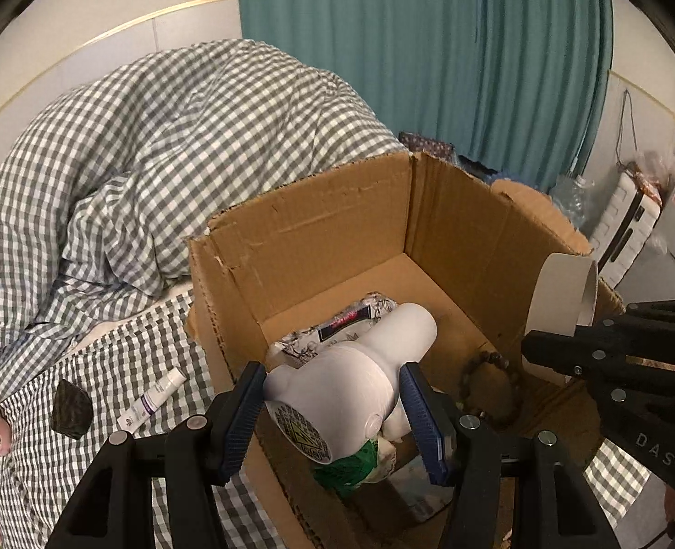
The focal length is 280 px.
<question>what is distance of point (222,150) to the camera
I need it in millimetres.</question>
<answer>291</answer>
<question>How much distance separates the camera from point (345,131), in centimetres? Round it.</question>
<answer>37</answer>
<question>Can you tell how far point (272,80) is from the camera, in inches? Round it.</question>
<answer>13</answer>
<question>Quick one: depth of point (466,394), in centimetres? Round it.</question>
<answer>24</answer>
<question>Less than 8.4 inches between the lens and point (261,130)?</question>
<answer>No</answer>
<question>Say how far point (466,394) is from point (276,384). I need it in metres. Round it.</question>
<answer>0.21</answer>
